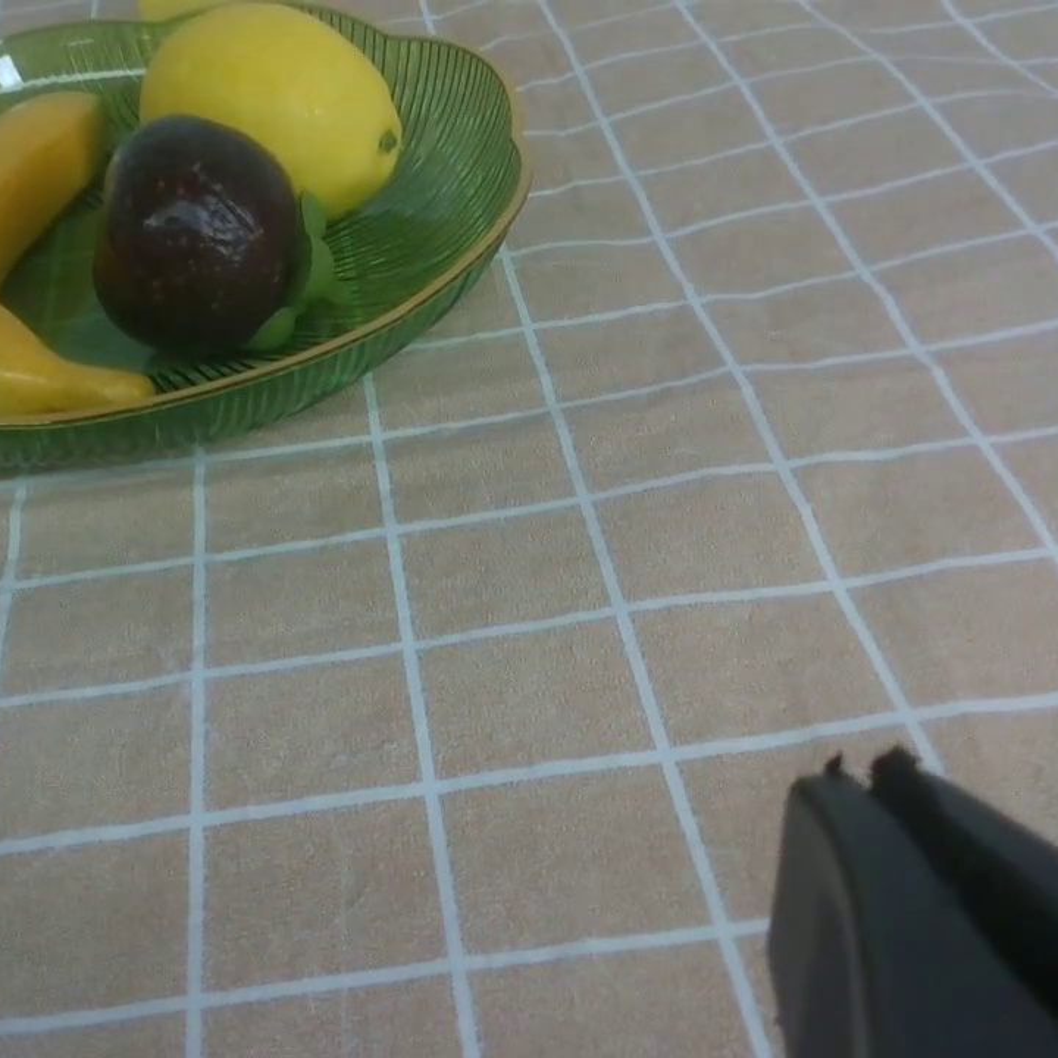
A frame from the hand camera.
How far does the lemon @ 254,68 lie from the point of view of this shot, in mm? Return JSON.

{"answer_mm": 404}

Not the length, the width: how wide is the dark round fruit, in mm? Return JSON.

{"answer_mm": 52}

